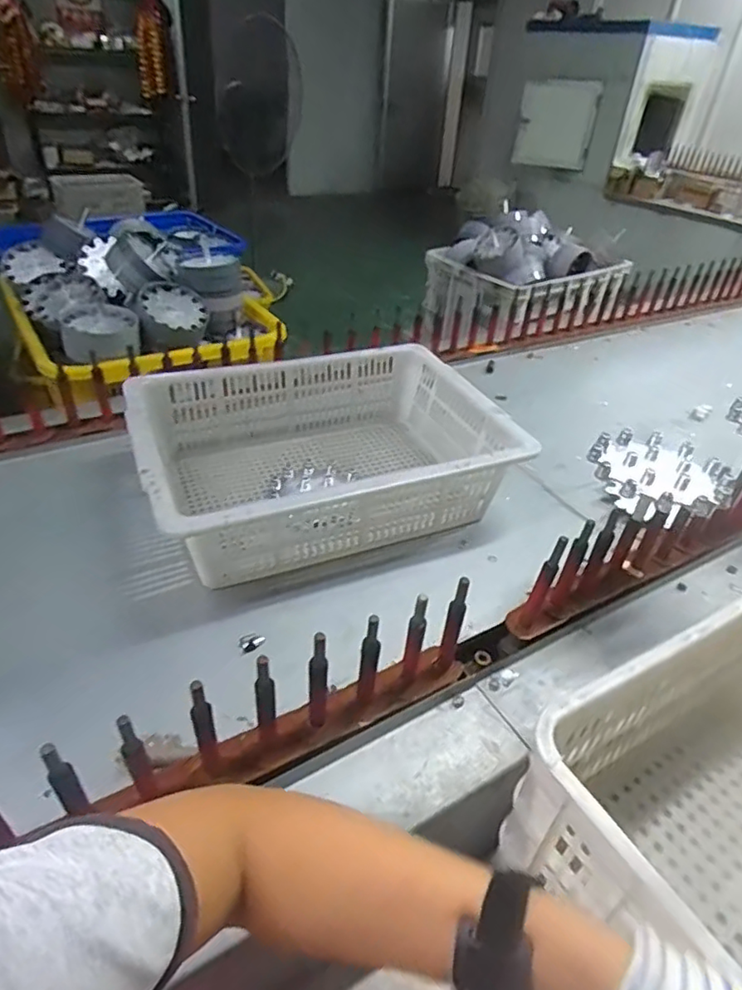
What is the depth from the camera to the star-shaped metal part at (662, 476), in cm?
66.5
